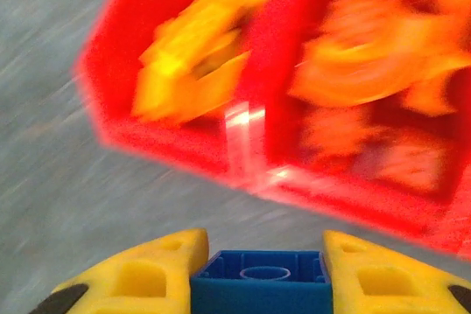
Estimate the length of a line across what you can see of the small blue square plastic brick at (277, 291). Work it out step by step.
Real size ~ 2.6 cm
Edges: (192, 291), (331, 291)
Size in pixels = 331 - 192 = 139 px
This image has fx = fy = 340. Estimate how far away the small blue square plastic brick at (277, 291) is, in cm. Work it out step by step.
Distance from the camera = focal length * real size / size in pixels = 340 * 2.6 / 139 = 6.4 cm
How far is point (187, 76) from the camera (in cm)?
25.2
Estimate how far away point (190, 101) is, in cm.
25.2
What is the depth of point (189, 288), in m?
0.064
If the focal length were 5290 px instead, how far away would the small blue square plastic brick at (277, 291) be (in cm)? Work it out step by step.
Distance from the camera = focal length * real size / size in pixels = 5290 * 2.6 / 139 = 98.9 cm
